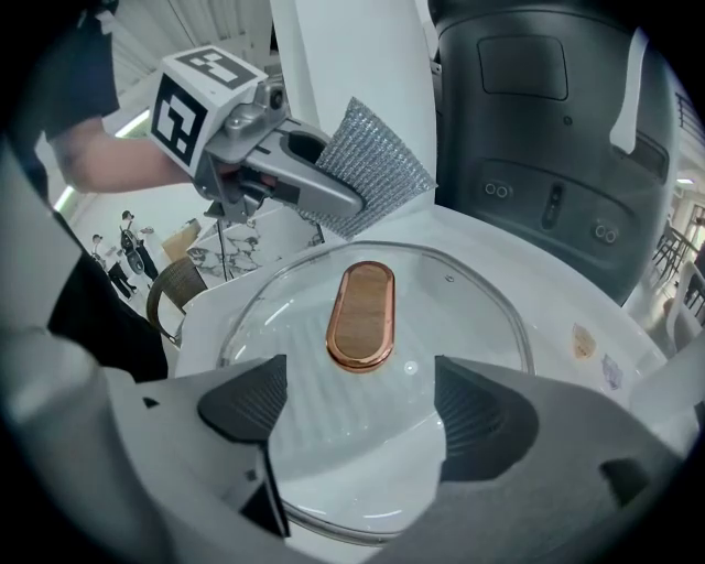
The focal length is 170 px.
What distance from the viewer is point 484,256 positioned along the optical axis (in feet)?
0.68

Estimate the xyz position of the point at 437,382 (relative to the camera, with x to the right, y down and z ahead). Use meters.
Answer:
(0.036, 0.047, 0.061)

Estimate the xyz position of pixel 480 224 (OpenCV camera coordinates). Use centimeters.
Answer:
(20.9, -8.7, 23.4)

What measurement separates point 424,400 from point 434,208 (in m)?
0.33

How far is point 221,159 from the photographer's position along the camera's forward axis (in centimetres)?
9.1

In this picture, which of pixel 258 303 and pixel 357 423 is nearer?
pixel 357 423

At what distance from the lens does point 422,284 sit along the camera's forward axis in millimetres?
227

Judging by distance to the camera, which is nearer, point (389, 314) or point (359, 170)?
point (389, 314)

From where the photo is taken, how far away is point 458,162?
0.30m

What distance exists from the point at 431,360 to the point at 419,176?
0.18m

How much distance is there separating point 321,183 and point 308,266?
139 millimetres

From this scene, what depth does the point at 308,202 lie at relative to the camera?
135 mm

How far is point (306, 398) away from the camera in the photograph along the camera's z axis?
13.6 cm

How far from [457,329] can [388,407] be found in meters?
0.12

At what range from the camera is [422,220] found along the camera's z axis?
11.64 inches

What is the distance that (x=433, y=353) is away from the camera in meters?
0.16

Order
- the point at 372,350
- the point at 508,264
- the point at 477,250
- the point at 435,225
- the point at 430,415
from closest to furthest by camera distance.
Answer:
the point at 372,350 < the point at 430,415 < the point at 508,264 < the point at 477,250 < the point at 435,225
